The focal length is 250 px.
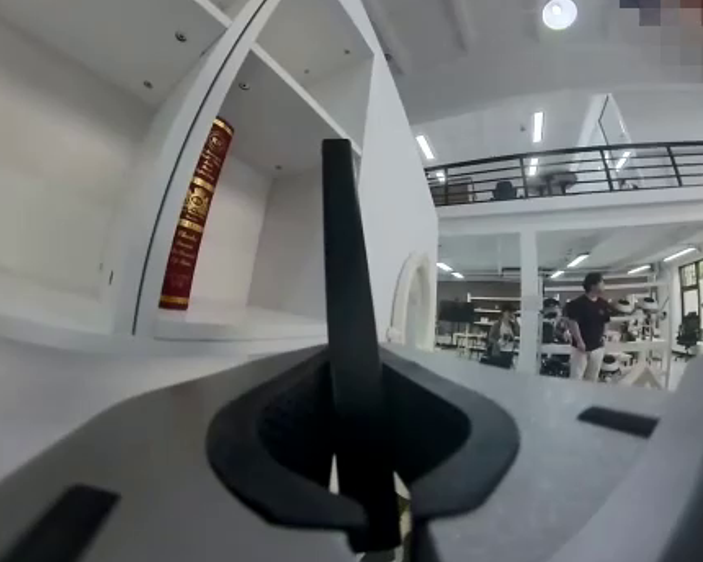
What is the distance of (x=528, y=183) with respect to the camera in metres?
3.397

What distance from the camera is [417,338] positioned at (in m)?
1.670

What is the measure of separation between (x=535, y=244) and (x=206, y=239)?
386.7 centimetres

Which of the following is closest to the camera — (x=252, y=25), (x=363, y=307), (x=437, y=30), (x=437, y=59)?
(x=363, y=307)

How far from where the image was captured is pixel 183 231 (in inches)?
8.91

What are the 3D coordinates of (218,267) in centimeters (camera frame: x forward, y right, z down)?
(44.6, -25.6, -1.9)

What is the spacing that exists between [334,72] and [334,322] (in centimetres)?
65.5

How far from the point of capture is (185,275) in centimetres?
23.7

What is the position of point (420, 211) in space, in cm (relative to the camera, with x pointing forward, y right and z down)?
(158.6, 47.5, -46.2)

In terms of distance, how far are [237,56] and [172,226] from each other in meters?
0.194

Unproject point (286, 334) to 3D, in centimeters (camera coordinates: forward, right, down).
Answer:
(29.4, -7.6, 6.5)

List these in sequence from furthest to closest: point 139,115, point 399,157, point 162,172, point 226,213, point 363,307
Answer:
point 399,157
point 226,213
point 139,115
point 162,172
point 363,307

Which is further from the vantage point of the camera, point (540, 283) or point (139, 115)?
point (540, 283)

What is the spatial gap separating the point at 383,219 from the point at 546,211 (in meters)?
3.340

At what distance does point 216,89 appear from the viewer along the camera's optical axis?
174 mm

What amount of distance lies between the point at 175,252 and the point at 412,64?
16.628ft

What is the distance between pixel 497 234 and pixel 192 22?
3.987m

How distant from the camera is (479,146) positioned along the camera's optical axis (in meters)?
4.363

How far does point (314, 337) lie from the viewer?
335 mm

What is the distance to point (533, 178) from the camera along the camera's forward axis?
130.85 inches

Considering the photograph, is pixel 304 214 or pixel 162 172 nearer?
pixel 162 172

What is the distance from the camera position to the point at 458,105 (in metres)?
3.664

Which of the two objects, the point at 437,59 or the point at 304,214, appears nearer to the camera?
the point at 304,214
